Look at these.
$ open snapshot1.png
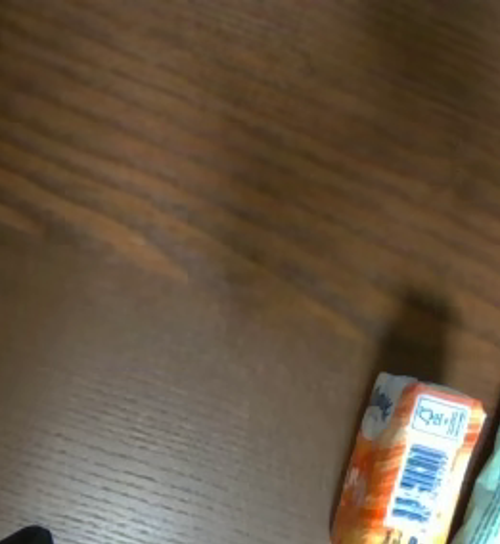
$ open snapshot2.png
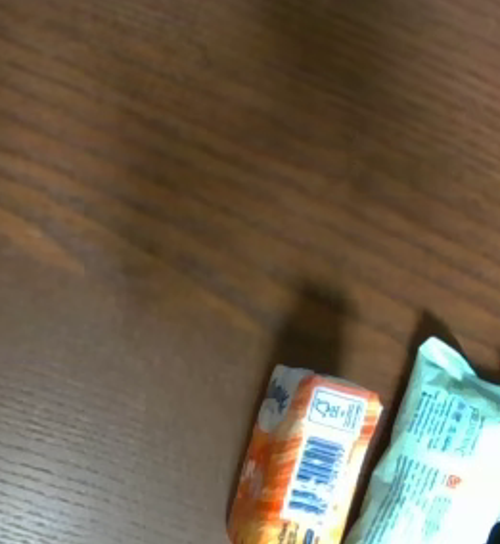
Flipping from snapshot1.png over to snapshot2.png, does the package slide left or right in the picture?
left
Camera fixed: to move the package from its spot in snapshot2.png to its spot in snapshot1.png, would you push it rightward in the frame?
yes
